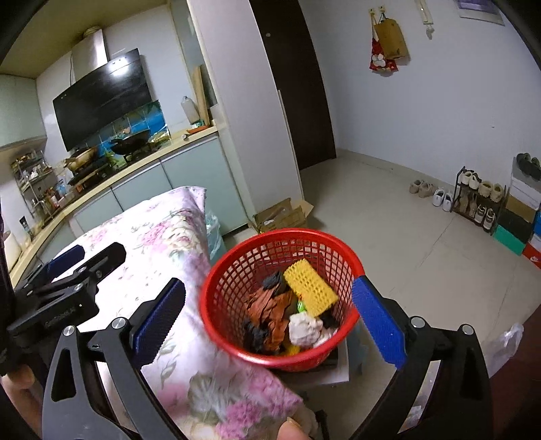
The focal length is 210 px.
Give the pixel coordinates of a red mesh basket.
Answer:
(236, 270)

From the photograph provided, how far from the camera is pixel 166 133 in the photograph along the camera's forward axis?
1.445 m

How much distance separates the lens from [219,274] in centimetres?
28.2

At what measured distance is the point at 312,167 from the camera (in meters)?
2.179

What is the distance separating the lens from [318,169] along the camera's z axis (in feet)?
6.868

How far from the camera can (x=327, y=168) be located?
6.833 feet

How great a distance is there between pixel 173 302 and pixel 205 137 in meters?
1.211

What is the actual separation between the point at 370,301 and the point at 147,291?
11.04 inches

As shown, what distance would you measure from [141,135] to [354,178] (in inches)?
69.65

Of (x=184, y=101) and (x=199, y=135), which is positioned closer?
(x=199, y=135)

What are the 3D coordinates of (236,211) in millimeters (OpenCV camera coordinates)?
(-220, -77, 1438)

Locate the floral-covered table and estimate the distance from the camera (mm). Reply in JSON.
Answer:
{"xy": [162, 237], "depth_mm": 362}

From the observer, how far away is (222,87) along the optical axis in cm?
81.1

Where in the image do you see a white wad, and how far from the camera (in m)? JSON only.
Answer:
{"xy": [304, 326], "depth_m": 0.246}

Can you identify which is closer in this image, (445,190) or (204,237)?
(204,237)

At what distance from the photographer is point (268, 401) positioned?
0.146m

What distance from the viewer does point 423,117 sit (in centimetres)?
112.4

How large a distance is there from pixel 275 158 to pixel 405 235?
0.893m

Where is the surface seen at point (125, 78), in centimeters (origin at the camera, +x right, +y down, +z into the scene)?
(-108.1, -108.5, 99.8)

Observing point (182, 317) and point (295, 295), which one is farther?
point (295, 295)
